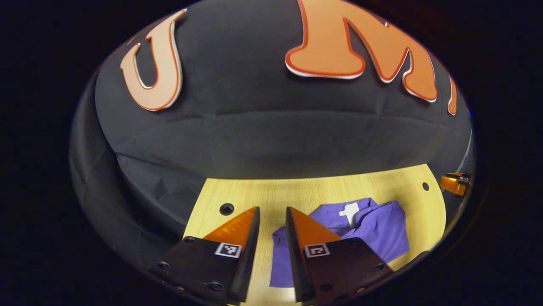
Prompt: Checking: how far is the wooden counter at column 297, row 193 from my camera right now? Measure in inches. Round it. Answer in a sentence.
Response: The camera is separated from the wooden counter at column 297, row 193 by 16 in.

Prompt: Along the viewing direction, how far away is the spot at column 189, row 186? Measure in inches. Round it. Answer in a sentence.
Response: Measured from the camera, the spot at column 189, row 186 is 19 in away.

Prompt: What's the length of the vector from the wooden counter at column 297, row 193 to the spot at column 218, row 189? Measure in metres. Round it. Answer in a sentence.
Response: distance from the wooden counter at column 297, row 193 to the spot at column 218, row 189 is roughly 0.28 m

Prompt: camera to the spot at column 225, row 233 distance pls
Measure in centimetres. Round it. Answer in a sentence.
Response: In camera coordinates, the spot at column 225, row 233 has a depth of 9 cm.

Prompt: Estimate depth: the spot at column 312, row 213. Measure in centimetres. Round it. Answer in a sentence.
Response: From where the picture was taken, the spot at column 312, row 213 is about 33 cm away.

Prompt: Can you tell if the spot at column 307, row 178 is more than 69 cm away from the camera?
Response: No

